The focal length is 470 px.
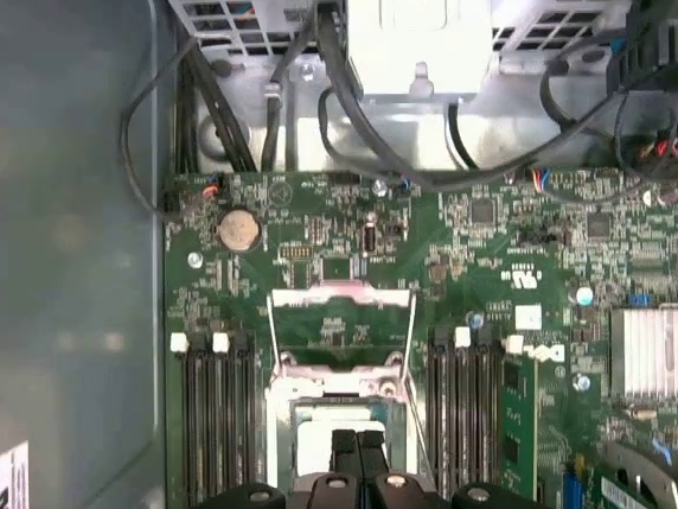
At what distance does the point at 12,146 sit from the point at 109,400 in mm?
106

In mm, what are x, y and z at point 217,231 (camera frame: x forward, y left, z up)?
(232, 60, 11)

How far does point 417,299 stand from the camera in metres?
0.238

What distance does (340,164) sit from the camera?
0.252 meters

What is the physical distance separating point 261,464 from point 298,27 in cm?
21.3

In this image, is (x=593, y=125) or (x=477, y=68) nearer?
(x=477, y=68)

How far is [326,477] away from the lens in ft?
0.374

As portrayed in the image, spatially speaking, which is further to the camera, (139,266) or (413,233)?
(413,233)

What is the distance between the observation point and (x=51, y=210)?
0.485 feet

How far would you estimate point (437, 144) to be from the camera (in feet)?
0.829

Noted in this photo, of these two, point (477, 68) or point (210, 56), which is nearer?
point (477, 68)

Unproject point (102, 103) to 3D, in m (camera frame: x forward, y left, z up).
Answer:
(0.185, 0.094, 0.060)

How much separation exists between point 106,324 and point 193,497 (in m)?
0.109

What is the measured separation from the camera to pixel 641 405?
234mm

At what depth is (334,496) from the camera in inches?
4.06

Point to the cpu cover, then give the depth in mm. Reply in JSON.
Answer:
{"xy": [341, 294], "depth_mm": 237}

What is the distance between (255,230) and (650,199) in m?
0.198

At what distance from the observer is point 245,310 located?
0.781 feet
